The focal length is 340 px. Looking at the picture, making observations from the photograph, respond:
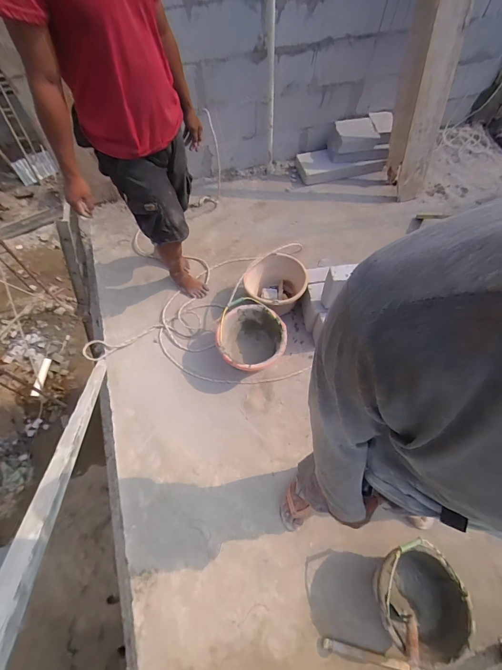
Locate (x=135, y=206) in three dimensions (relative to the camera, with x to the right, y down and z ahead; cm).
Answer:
(-42.0, -46.8, 122.5)

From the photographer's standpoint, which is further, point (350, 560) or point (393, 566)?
point (350, 560)

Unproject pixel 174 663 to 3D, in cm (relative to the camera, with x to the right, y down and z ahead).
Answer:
(-25.2, 108.2, 110.8)

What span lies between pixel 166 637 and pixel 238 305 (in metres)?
1.24

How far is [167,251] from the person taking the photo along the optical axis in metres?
1.57

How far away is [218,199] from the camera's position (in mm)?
2146

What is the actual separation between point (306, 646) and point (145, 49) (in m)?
1.86

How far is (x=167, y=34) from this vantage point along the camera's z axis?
102.5 centimetres

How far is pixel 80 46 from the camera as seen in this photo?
2.696 ft

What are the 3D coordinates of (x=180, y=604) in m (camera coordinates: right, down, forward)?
(-0.247, 0.940, 1.174)

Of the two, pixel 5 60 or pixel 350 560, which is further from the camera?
pixel 5 60

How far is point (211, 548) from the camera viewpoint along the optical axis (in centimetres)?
124.2

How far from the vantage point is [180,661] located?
110.7 centimetres

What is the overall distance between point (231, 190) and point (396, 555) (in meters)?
2.10

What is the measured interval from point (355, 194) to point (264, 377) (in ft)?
4.68

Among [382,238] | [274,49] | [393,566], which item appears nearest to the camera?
[393,566]

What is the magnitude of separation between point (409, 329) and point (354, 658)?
1.42 meters

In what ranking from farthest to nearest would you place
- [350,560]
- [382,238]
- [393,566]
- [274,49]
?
[382,238]
[274,49]
[350,560]
[393,566]

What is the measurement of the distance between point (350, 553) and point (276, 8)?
2.32 meters

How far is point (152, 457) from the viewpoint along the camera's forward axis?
4.540ft

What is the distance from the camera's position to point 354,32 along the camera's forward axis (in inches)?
68.05

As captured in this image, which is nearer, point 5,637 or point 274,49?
point 5,637

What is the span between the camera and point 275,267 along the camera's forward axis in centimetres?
165.7
